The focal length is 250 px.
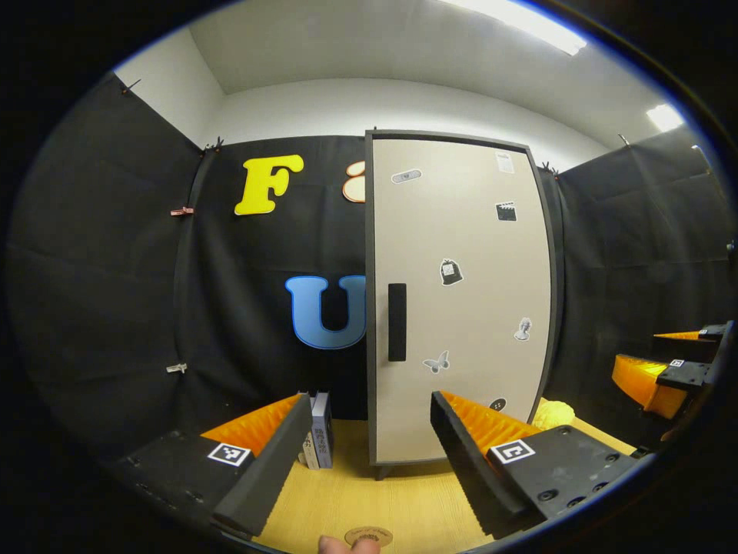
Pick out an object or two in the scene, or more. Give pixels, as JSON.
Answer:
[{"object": "round coaster", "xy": [368, 535]}]

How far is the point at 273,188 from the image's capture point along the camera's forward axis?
909mm

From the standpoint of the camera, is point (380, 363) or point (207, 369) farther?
point (207, 369)

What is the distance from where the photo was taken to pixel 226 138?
3.044 feet

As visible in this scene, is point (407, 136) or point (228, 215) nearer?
point (407, 136)

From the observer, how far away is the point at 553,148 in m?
1.059

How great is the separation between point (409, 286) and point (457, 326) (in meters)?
0.117

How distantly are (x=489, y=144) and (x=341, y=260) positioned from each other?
65.9 centimetres

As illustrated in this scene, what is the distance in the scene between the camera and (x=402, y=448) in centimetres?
40.0

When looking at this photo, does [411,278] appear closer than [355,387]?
Yes

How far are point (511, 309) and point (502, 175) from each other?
30.5 cm

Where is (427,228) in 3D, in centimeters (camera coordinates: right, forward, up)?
(10.4, 41.8, 9.8)

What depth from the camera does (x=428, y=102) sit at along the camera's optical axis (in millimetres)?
1037

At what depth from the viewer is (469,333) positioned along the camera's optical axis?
0.398 metres

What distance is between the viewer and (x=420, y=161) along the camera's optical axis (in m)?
0.432

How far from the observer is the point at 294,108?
98.1 cm

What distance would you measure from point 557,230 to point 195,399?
196.4 centimetres

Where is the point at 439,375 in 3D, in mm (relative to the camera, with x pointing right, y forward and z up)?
(127, 397, -199)
